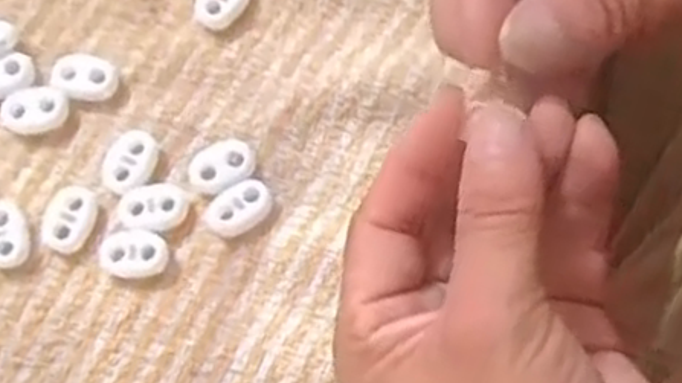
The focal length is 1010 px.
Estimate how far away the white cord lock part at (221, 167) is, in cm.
33.8
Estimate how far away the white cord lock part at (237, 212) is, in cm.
33.4
